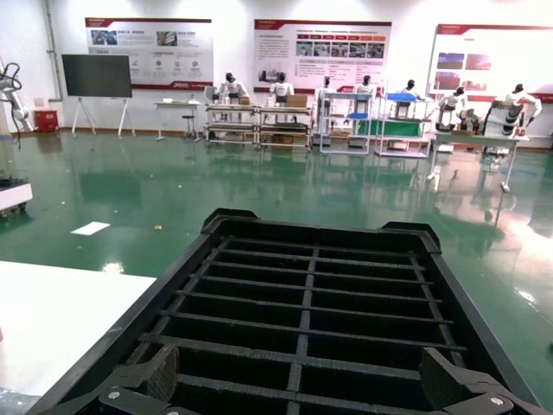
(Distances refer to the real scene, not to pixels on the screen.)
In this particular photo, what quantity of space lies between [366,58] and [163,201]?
15.229 ft

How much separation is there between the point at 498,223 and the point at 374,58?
403.2 cm

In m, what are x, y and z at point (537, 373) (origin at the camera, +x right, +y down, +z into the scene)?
(1.131, 0.715, 1.460)

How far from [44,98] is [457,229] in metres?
7.26

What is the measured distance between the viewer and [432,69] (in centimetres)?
589.1

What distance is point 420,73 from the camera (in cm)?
597.0

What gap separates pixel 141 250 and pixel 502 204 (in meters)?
3.71

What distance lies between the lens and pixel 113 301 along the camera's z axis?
22.69 inches

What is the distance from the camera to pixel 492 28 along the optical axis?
18.386 feet

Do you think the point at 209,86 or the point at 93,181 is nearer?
the point at 93,181

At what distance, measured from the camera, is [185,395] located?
271 mm

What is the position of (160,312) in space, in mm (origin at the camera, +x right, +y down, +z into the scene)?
(-122, 107, 350)

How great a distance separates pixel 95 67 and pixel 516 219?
22.562 feet

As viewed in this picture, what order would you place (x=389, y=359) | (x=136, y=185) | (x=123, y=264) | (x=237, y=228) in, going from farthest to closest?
(x=136, y=185) > (x=123, y=264) > (x=237, y=228) > (x=389, y=359)

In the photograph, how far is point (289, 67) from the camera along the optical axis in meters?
6.28

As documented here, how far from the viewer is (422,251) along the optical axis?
0.47 meters

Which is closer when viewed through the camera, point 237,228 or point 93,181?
point 237,228

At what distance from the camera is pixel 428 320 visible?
34.8cm

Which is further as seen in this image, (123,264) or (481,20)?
(481,20)

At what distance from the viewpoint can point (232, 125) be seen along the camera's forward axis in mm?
6160

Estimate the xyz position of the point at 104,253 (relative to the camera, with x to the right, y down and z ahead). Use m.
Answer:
(-1.190, 0.302, 2.313)

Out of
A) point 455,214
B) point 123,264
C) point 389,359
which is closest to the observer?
point 389,359

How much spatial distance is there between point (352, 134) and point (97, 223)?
447.5 cm
